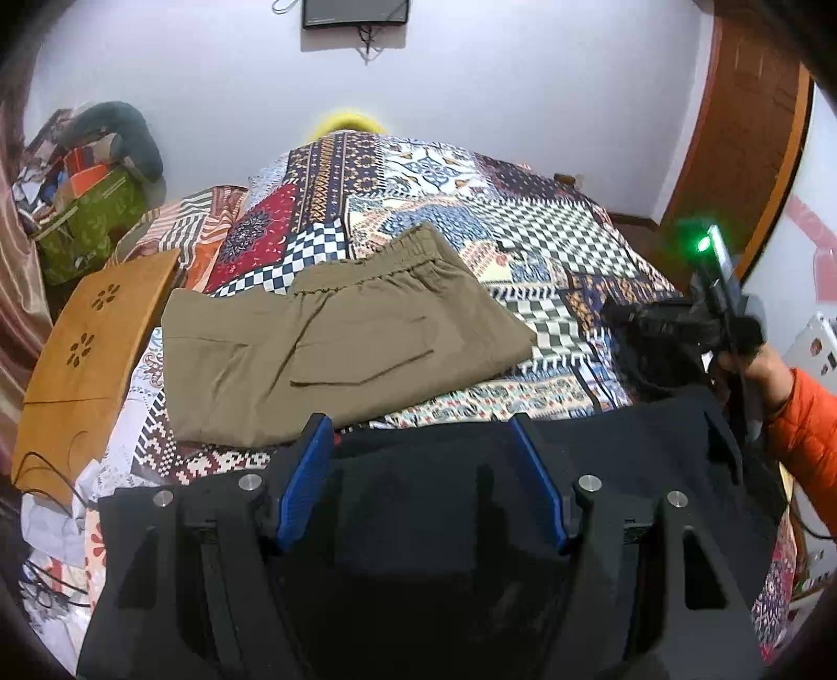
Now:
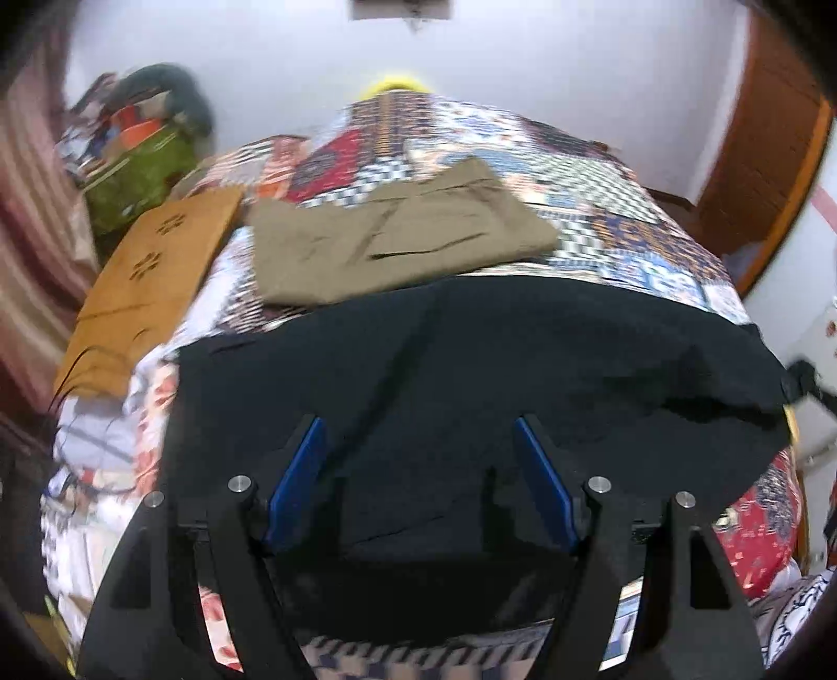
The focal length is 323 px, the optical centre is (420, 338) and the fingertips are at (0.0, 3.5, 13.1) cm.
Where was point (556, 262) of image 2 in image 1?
[527, 369]
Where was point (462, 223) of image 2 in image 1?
[406, 332]
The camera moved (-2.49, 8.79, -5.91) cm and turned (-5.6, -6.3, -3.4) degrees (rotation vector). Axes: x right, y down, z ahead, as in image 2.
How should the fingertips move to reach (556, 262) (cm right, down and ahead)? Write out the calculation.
Same point in image 1: (527, 369)
Lens distortion: too large to triangulate
Estimated depth ≈ 31.7 cm
Right of the camera ≈ 14.6 cm
Down from the camera ≈ -8.1 cm
From the fingertips = (right, down, depth) − fingertips = (14.6, -8.1, 31.7) − (0.0, 3.5, 13.1) = (14.6, -11.6, 18.6) cm
If I closed now, would that point be between the fingertips? no
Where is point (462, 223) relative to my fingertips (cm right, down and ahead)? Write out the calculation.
Same point in image 1: (406, 332)
Lens distortion: too large to triangulate
Estimated depth ≈ 31.5 cm
Right of the camera ≈ 4.3 cm
Down from the camera ≈ -11.8 cm
From the fingertips = (right, down, depth) − fingertips = (4.3, -11.8, 31.5) − (0.0, 3.5, 13.1) = (4.3, -15.3, 18.4) cm
If I closed now, would that point be between the fingertips? no
